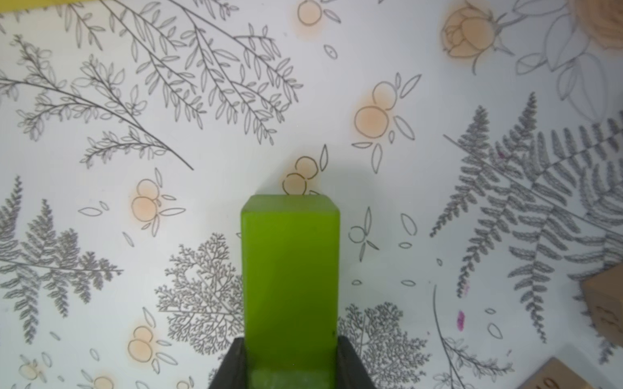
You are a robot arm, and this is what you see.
Operator: Say the depth of the spot at pixel (357, 159).
a) 7.9 in
b) 2.3 in
c) 4.3 in
d) 1.3 in
Robot: c
Operator: Estimate the true distance between the spot at pixel (357, 159) and the spot at pixel (204, 334).
a) 3.7 in
b) 2.1 in
Robot: a
Operator: the depth at the spot at pixel (605, 140)?
a) 3.1 in
b) 10.2 in
c) 6.9 in
d) 4.6 in
Robot: d
Operator: How long would a straight line from the spot at pixel (605, 140) to the spot at pixel (155, 314) be?
a) 15.4 in
b) 7.6 in
Robot: b
Operator: What's the range from the camera to the spot at pixel (47, 305)?
a) 2.1 in
b) 4.2 in
Robot: b
Operator: how far away is the spot at pixel (51, 327) from the camera in this shot
a) 4.2 in
b) 8.2 in
Robot: a
